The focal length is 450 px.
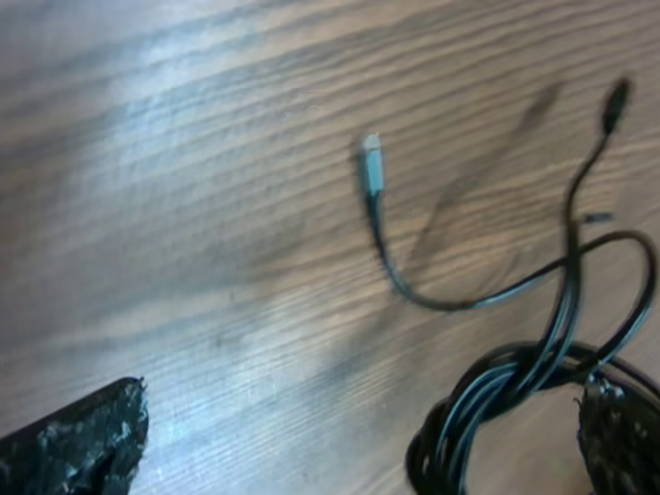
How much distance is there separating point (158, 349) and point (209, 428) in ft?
0.170

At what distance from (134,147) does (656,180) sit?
40.3cm

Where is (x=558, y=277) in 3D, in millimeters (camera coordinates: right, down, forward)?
(177, 23, 330)

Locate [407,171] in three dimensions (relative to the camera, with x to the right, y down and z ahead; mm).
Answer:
(43, -42, 243)

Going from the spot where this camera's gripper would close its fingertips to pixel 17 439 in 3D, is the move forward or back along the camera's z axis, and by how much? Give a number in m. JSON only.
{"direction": "back", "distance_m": 0.025}

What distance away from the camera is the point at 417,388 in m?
0.288

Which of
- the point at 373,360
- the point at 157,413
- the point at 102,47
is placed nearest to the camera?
the point at 102,47

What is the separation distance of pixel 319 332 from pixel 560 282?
0.675 feet

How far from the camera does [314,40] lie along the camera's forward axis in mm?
203

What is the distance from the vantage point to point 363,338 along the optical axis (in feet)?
0.846

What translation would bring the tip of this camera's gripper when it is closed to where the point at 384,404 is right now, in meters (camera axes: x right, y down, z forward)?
(0.027, 0.065, 0.183)

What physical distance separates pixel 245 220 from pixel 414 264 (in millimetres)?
105

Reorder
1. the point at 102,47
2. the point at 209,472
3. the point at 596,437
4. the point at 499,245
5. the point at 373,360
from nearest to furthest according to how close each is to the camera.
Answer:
1. the point at 596,437
2. the point at 102,47
3. the point at 209,472
4. the point at 373,360
5. the point at 499,245

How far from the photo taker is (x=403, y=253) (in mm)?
255

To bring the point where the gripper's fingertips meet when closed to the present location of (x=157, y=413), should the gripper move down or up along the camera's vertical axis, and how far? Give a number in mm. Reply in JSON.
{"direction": "down", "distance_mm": 43}

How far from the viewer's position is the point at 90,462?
82 mm

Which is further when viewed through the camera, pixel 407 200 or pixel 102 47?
pixel 407 200

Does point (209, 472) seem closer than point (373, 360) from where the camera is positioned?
Yes

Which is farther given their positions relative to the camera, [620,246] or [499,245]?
[620,246]

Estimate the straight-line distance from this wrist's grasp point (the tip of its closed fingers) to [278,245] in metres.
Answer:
0.133

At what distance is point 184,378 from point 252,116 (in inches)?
4.91

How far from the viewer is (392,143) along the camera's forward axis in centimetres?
23.4

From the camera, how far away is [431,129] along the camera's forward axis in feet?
0.797

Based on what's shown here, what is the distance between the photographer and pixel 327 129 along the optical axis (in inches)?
8.51

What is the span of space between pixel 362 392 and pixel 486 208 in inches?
5.42

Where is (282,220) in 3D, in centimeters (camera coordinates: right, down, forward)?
(-2.2, -1.3, 21.7)

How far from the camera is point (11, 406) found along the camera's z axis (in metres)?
0.186
